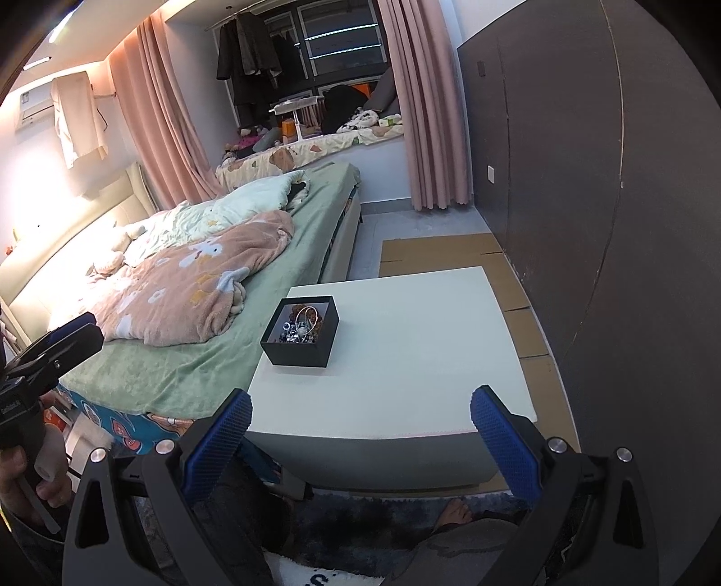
Prompt: distance from camera to point (230, 353)?
A. 28.7 cm
B. 8.6 cm
C. 15.7 cm
D. 52.5 cm
Response: D

Prompt: Quick one: how much further out is point (209, 198) than point (505, 285)?
A. 54.7 cm
B. 108.0 cm
C. 38.9 cm
D. 76.8 cm
Response: D

Prompt: Which one is closer up, point (288, 197) or point (565, 396)?
A. point (565, 396)
B. point (288, 197)
Response: A

Prompt: Find the distance between point (437, 181) and the camera.
A. 297.8 cm
B. 166.2 cm
Response: B

